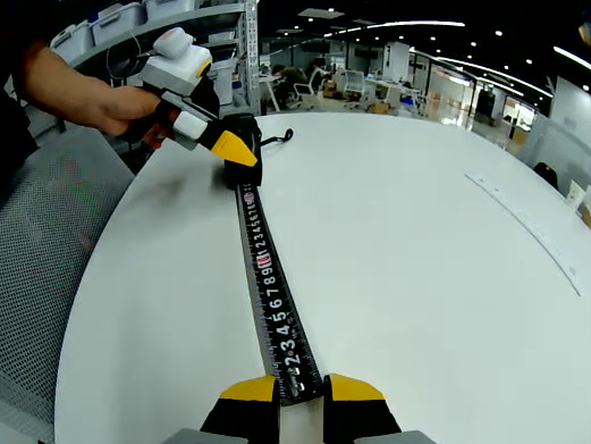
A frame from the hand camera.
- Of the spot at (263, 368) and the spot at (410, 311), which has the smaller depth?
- It's the spot at (263, 368).
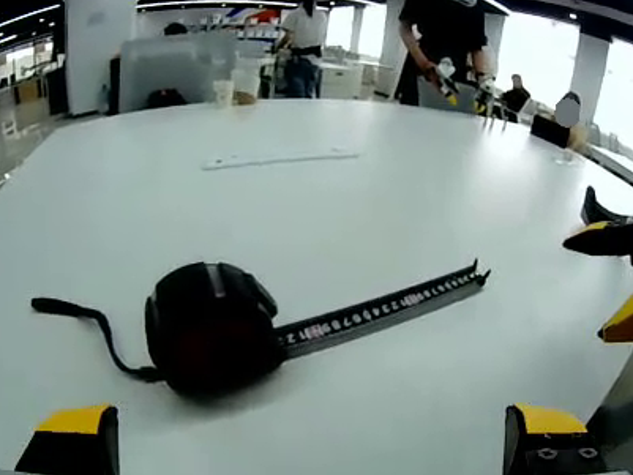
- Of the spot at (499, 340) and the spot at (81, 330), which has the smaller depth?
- It's the spot at (81, 330).
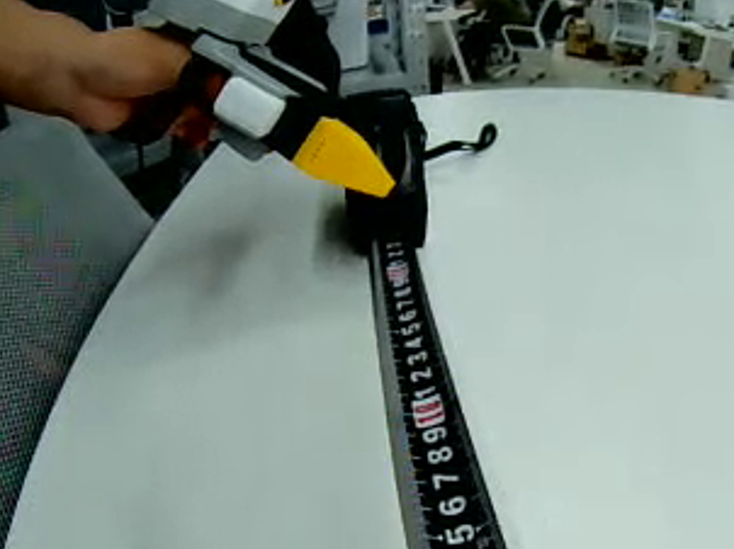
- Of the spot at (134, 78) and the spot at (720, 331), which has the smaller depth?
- It's the spot at (720, 331).
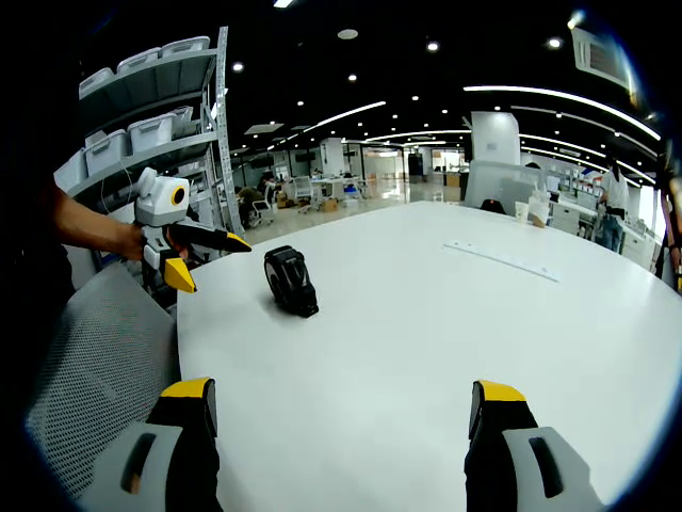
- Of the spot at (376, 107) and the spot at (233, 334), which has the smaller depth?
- It's the spot at (233, 334).
